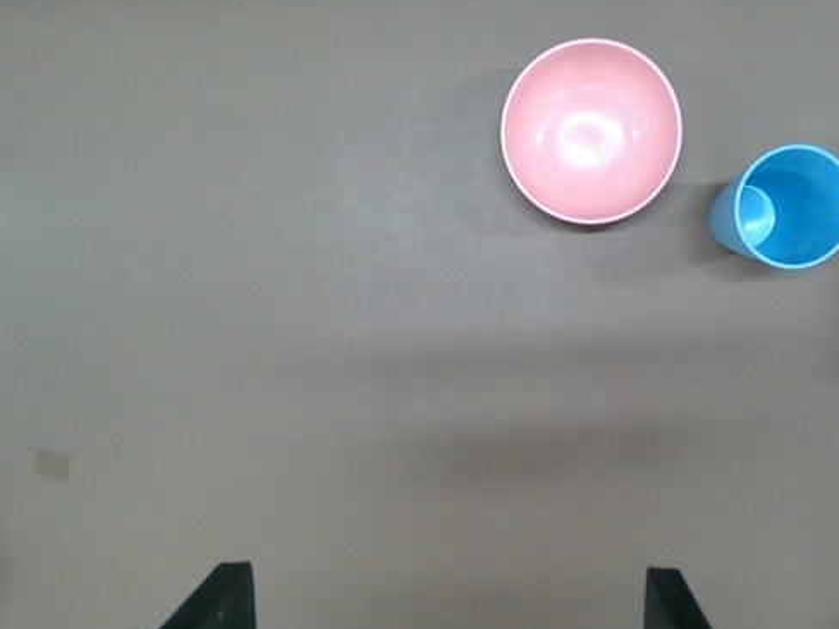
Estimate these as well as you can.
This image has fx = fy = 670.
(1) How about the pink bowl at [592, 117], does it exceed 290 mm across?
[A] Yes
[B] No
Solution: [B] No
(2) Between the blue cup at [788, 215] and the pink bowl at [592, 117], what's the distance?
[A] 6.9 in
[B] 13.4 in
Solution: [A] 6.9 in
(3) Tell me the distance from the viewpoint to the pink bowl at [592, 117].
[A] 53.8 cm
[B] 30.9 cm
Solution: [A] 53.8 cm
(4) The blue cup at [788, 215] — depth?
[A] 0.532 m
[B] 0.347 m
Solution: [A] 0.532 m
